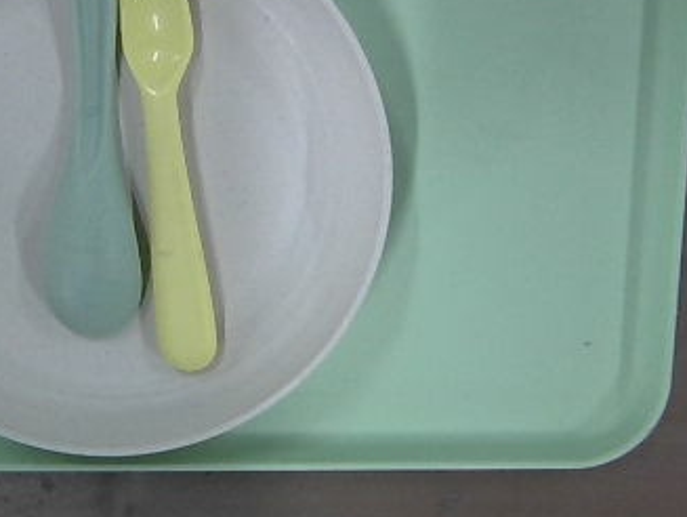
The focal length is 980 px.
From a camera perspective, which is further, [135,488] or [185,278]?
[135,488]

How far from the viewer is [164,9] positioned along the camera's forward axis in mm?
294

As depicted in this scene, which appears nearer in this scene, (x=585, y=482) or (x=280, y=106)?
(x=280, y=106)

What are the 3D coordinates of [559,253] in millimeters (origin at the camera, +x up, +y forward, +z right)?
(2, 345, 73)

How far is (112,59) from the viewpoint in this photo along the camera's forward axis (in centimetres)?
30.2

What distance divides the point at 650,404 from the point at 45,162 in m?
0.229

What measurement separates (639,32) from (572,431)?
14.1 centimetres

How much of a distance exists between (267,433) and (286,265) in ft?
0.204

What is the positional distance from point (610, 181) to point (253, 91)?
0.124 metres

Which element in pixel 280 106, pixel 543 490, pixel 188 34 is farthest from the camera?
pixel 543 490

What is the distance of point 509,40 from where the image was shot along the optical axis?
0.324 m

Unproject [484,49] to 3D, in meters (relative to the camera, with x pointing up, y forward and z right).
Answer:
(0.069, 0.324, 0.046)

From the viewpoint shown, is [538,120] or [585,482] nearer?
[538,120]

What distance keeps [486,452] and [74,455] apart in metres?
0.147

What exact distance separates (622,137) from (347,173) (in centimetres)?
9.3

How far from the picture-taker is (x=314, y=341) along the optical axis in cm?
33.8

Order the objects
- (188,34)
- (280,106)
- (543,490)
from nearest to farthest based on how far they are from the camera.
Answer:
1. (188,34)
2. (280,106)
3. (543,490)

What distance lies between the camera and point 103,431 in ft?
1.104

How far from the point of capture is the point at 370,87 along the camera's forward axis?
304 millimetres

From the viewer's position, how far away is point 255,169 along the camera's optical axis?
32.2 cm

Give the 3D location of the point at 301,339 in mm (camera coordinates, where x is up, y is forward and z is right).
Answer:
(-28, 339, -15)

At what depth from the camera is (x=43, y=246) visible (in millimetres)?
320

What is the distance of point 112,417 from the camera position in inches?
13.27
